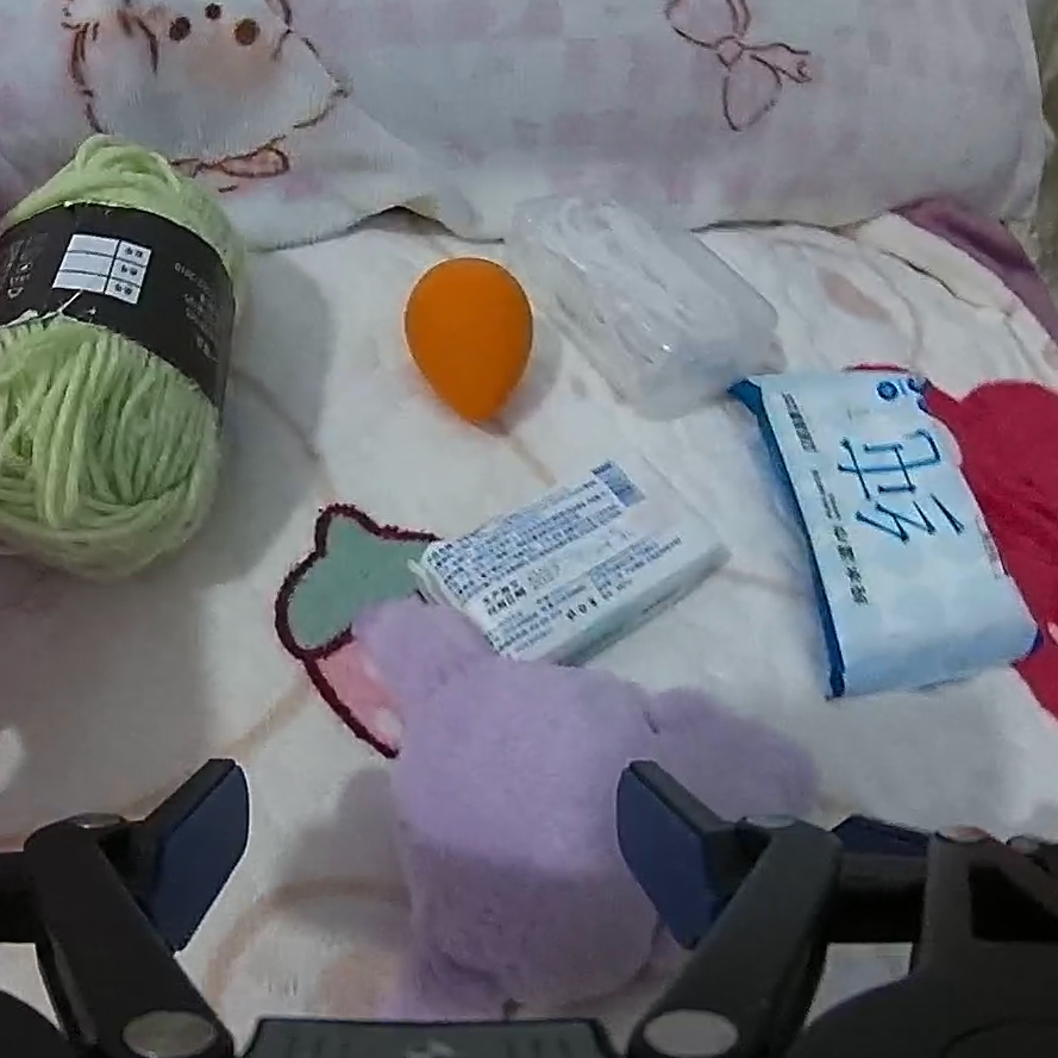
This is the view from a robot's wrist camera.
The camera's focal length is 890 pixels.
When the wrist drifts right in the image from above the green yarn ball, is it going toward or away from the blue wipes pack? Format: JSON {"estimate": "toward"}
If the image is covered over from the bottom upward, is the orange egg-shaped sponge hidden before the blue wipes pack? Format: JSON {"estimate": "no"}
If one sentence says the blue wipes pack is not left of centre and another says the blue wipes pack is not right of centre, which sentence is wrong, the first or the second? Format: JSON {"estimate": "the second"}
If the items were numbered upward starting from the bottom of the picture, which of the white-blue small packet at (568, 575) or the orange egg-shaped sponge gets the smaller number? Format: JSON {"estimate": "the white-blue small packet"}
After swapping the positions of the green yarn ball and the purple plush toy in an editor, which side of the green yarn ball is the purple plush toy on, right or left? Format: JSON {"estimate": "left"}
